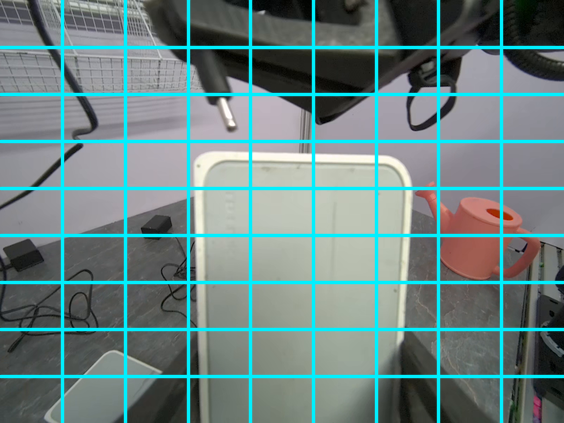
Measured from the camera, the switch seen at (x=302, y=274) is 81 mm away.
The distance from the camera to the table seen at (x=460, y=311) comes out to 371 mm.
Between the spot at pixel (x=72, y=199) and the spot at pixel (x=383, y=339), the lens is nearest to the spot at pixel (x=383, y=339).
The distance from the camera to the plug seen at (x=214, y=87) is 75 mm.
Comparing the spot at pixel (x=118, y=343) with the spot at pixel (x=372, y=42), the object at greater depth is the spot at pixel (x=118, y=343).
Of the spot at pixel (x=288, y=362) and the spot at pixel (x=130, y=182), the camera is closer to the spot at pixel (x=288, y=362).
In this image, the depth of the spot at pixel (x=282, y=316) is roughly 82 mm.
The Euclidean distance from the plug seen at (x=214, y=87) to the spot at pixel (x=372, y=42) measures 59 mm.
